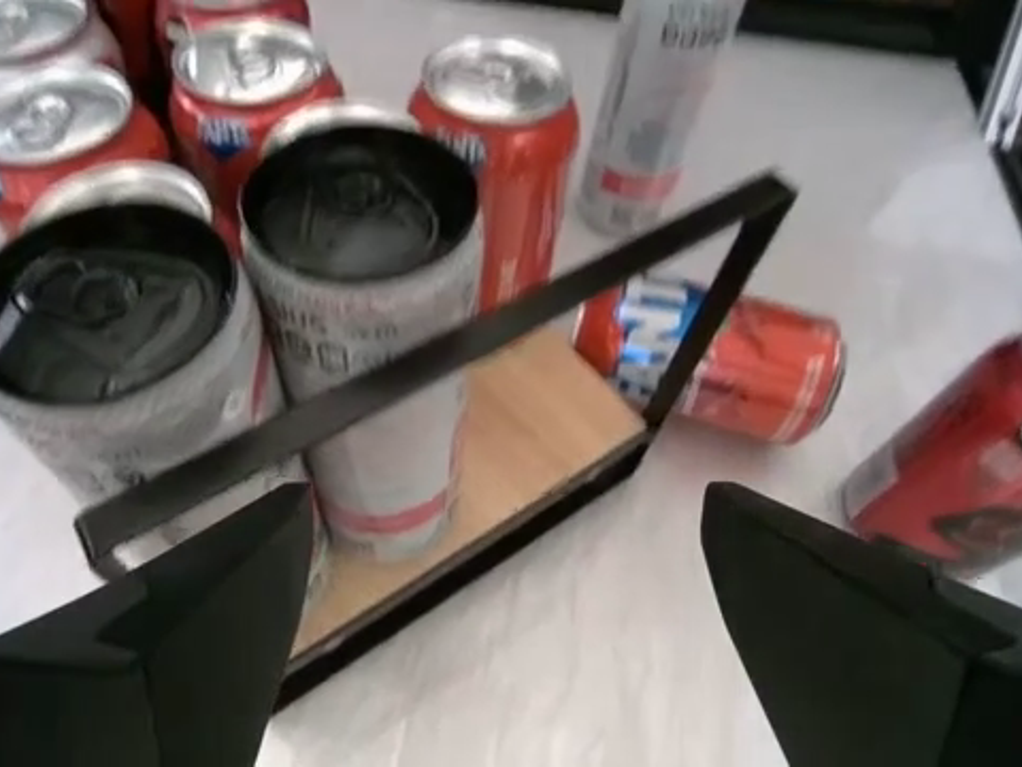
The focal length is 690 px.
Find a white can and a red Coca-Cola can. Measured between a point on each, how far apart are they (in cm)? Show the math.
White can: at (107, 320), depth ≈ 13.3 cm
Red Coca-Cola can: at (988, 478), depth ≈ 24.5 cm
Gap in the image plane ≈ 26.5 cm
Depth gap = 24.5 - 13.3 = 11.2 cm
Total distance = √(gap in the image plane² + depth gap²) = √(26.5² + 11.2²) = 28.8 cm
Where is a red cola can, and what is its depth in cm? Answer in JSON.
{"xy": [52, 124], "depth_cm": 22.2}
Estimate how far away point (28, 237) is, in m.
0.143
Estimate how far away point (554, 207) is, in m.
0.266
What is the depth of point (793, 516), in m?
0.090
